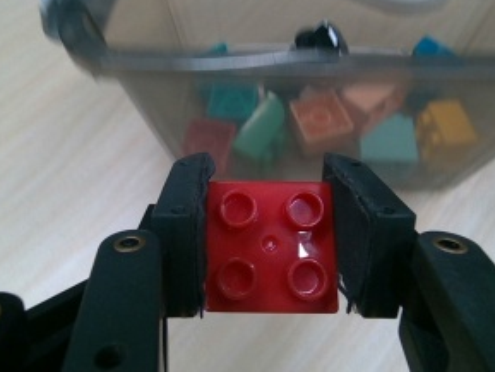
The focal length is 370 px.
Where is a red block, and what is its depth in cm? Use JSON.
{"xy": [271, 240], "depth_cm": 9.3}
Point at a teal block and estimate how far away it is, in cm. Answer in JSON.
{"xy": [389, 146], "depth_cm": 18.8}
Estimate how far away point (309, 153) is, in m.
0.202
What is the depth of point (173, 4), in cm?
26.5
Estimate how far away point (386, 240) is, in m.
0.074
